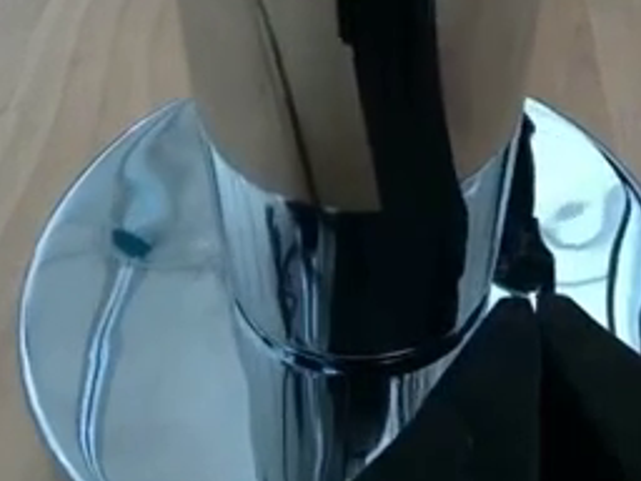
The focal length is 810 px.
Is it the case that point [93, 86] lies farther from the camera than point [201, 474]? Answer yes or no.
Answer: Yes.
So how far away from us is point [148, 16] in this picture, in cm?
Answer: 19.6
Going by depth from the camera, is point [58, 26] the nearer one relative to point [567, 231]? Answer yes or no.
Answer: No.
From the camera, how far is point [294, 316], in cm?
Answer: 10.9
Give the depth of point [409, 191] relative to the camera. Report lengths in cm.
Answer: 9.1
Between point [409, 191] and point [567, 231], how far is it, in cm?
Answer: 5.3
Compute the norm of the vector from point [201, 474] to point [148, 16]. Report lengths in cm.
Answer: 11.9
